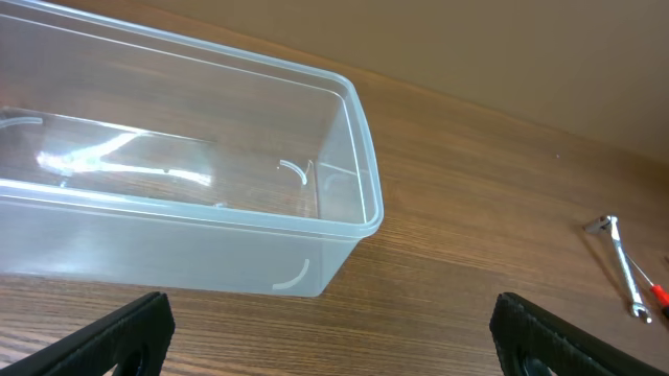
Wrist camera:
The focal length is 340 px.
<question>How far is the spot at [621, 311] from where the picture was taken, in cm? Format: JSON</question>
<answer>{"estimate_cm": 34.2}</answer>
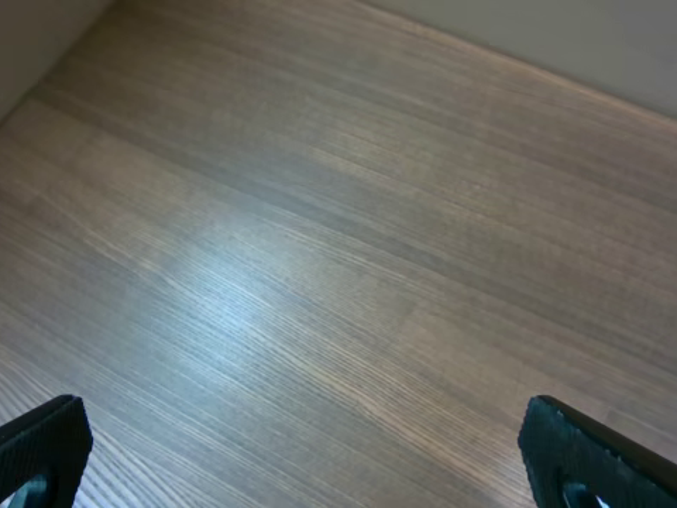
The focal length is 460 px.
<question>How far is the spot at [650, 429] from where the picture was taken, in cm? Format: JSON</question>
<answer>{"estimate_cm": 35.4}</answer>
